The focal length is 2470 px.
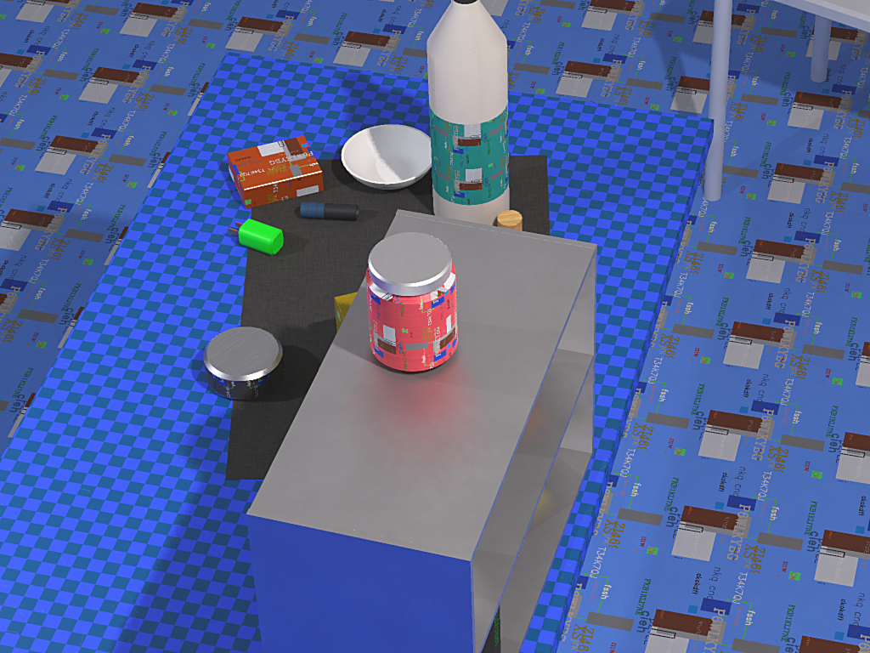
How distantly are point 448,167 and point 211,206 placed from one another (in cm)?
29.7

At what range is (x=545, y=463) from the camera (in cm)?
235.2

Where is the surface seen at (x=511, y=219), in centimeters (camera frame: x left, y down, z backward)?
(-8.6, -12.1, -281.4)

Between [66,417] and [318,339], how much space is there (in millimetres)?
287

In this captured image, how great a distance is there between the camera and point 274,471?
216.1 centimetres

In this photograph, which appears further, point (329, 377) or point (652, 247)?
point (652, 247)

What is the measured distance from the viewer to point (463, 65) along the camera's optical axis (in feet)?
8.78

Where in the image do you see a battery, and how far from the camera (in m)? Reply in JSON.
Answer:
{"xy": [329, 211], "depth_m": 2.844}

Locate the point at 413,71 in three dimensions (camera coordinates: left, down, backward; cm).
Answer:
(3.8, -44.9, -436.6)

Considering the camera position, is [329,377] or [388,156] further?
[388,156]

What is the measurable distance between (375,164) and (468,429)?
79.0 cm

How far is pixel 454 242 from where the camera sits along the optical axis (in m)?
2.38

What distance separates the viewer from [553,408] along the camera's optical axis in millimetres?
2407

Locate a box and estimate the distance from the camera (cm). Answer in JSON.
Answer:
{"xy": [275, 172], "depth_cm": 287.7}

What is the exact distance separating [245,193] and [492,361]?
68.7 cm

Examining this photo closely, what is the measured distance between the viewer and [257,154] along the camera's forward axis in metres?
2.90

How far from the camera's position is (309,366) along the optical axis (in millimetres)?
2674

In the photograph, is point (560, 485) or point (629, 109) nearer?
point (560, 485)

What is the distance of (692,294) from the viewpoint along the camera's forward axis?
3908 millimetres
